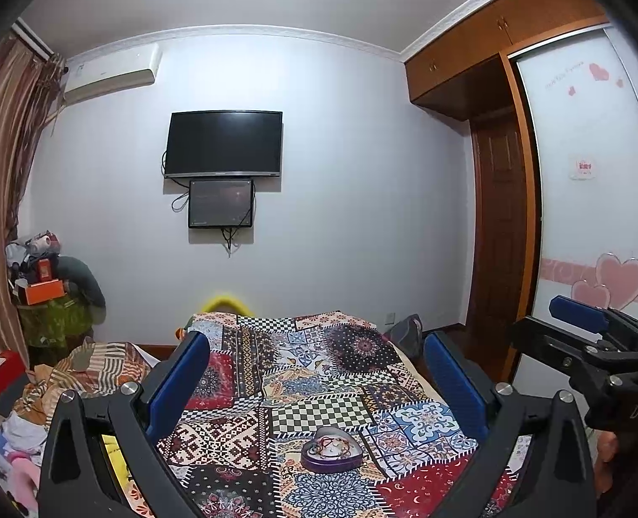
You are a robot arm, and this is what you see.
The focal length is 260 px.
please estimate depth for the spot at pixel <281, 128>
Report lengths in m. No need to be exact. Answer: 1.5 m.
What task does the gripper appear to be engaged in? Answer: Apparently approaching the purple container on the bed.
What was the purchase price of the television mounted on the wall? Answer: The photo cannot show its price.
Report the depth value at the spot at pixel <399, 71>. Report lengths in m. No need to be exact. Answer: Maybe 1.7 m.
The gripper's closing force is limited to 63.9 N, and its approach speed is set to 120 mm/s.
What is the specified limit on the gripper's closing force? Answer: 63.9 N.
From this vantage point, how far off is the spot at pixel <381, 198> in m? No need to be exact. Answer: Estimated at 1.8 m.
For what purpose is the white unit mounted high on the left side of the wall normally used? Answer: Cooling or heating the room's air.
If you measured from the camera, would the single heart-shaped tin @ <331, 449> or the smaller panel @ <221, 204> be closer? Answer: The closer one is the single heart-shaped tin.
